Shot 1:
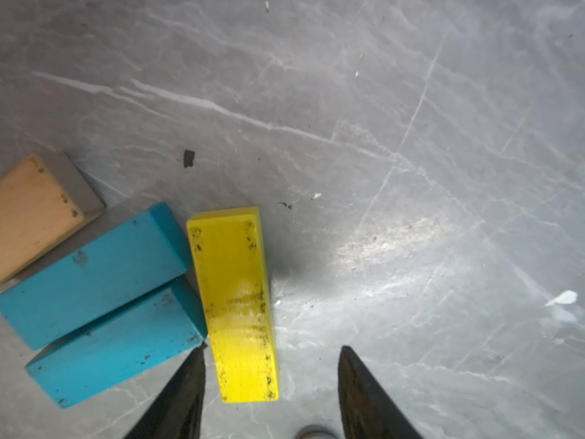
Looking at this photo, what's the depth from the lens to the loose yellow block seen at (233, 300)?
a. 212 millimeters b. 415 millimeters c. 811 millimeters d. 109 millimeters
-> d. 109 millimeters
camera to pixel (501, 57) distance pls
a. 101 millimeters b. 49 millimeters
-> a. 101 millimeters
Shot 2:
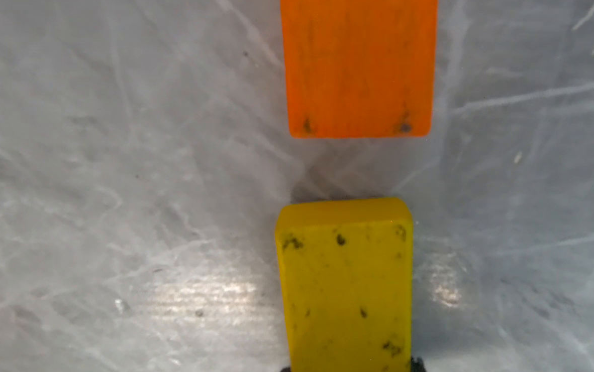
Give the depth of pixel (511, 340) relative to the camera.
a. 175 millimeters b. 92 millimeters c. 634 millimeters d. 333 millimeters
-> b. 92 millimeters
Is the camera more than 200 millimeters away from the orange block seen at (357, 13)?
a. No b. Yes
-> a. No
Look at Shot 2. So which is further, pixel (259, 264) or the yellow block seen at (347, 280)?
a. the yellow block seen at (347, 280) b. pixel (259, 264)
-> b. pixel (259, 264)
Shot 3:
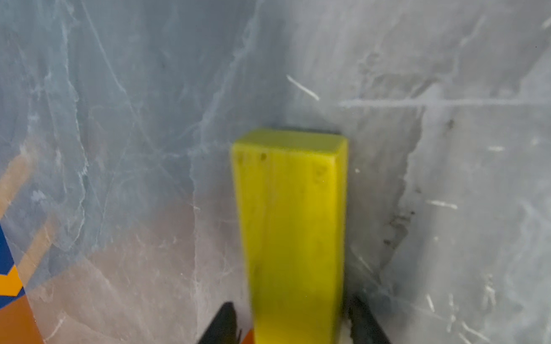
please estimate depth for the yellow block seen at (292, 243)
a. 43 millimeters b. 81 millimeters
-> b. 81 millimeters
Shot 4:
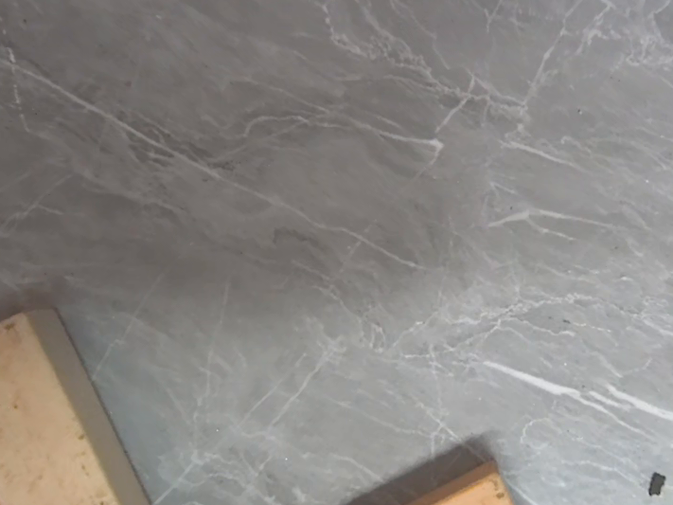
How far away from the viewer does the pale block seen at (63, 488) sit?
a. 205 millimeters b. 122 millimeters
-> a. 205 millimeters
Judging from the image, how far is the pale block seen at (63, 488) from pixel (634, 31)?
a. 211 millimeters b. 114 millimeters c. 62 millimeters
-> a. 211 millimeters
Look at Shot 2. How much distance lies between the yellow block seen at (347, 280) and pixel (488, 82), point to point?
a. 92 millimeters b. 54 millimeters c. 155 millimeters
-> b. 54 millimeters
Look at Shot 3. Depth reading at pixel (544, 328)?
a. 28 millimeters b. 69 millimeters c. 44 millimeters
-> b. 69 millimeters
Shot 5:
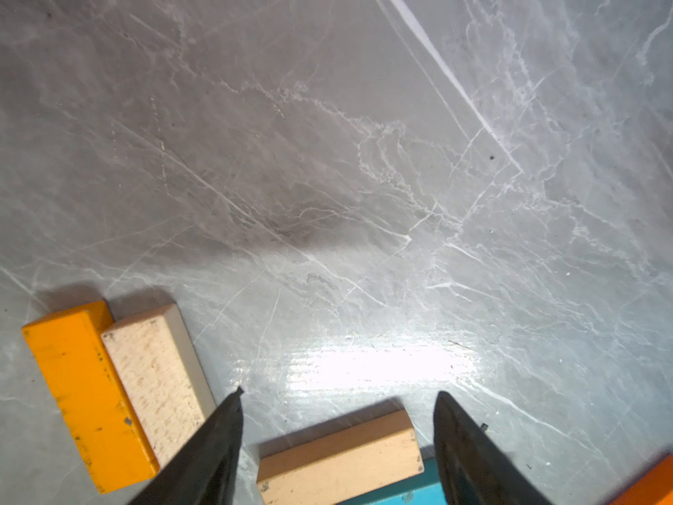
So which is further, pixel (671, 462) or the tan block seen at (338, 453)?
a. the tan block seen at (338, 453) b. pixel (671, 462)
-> b. pixel (671, 462)
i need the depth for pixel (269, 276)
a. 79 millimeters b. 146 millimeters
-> b. 146 millimeters
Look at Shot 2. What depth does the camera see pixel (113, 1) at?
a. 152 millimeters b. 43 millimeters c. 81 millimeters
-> c. 81 millimeters
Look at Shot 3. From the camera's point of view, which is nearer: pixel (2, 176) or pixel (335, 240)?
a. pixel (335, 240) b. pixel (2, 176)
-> a. pixel (335, 240)
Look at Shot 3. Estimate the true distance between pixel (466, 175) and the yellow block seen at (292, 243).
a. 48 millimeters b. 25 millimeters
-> a. 48 millimeters
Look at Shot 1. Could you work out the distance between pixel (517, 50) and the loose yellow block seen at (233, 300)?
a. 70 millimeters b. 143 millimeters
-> b. 143 millimeters
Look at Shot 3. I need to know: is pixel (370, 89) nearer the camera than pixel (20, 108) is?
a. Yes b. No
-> a. Yes
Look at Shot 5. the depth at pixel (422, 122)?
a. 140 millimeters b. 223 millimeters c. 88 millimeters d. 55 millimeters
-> a. 140 millimeters
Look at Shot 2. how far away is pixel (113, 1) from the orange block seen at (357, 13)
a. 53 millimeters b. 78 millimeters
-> a. 53 millimeters
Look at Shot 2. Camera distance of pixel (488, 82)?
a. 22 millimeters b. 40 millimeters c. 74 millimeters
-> c. 74 millimeters
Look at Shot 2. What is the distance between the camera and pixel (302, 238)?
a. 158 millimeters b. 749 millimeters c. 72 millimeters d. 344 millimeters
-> c. 72 millimeters
